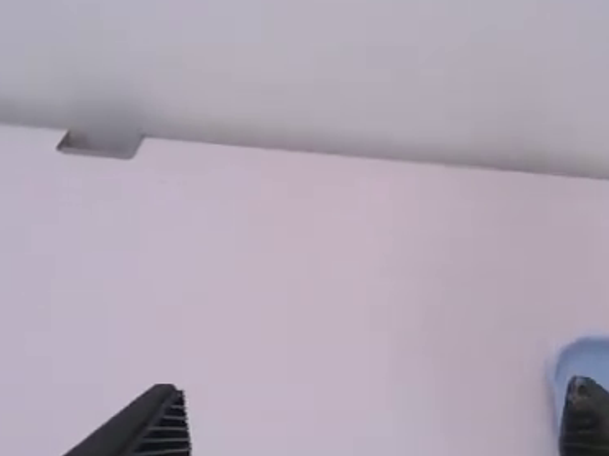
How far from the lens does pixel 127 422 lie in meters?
0.08

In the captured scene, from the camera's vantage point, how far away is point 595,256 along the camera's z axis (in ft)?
1.51

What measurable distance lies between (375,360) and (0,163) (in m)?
0.34

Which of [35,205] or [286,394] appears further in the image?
[35,205]

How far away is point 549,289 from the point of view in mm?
439

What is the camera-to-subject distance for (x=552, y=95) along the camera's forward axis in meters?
0.50

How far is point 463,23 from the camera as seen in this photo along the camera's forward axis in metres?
0.47

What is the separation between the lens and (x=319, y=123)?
0.55 metres

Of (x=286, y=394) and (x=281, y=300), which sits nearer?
(x=286, y=394)

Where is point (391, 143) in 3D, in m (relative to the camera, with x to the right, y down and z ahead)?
(0.076, -0.074, 0.554)

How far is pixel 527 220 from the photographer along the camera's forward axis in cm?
48.9

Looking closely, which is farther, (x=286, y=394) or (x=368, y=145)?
(x=368, y=145)

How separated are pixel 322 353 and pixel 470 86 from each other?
0.25 meters

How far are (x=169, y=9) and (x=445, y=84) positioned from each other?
8.81 inches

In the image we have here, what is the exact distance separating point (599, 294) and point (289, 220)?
22.9 cm

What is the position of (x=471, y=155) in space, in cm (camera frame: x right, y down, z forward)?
(14.6, -6.4, 55.0)

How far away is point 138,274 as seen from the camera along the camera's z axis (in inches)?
17.64

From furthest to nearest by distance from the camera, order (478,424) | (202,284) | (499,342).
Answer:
1. (202,284)
2. (499,342)
3. (478,424)

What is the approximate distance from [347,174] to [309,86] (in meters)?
0.08

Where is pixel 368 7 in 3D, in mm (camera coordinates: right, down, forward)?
(48, -165, 470)

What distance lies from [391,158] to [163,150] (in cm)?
19.5

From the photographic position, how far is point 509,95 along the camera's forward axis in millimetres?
504

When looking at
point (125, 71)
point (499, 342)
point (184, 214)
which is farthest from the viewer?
point (125, 71)
